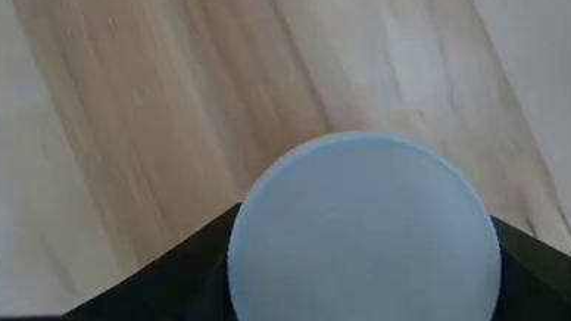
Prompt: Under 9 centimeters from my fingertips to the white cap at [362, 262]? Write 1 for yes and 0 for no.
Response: 1

